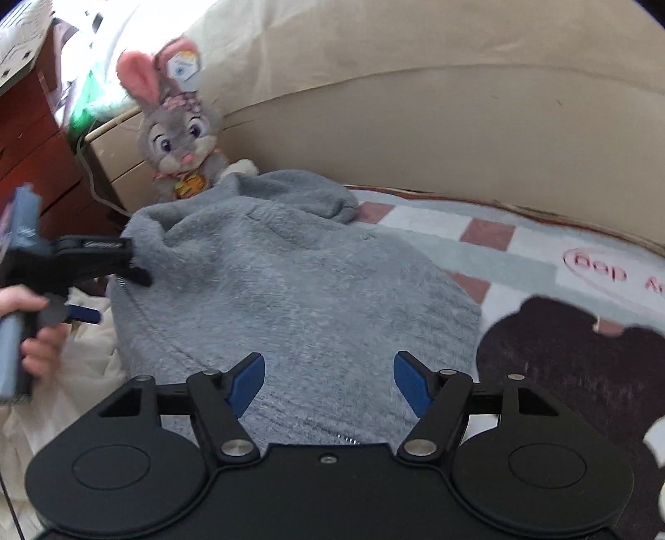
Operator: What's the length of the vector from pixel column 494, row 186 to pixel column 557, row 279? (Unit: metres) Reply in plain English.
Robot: From pixel column 494, row 186 to pixel column 557, row 279 it is 0.190 m.
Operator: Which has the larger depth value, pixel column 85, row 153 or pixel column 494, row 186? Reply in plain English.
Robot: When pixel column 85, row 153 and pixel column 494, row 186 are compared by camera distance, the farther is pixel column 85, row 153.
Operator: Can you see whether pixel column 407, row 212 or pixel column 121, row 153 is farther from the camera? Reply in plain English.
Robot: Between pixel column 407, row 212 and pixel column 121, row 153, the more distant from the lens is pixel column 121, row 153.
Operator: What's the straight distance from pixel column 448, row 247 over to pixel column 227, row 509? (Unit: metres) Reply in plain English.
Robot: Taking depth into account, pixel column 448, row 247 and pixel column 227, row 509 are 0.382 m apart.
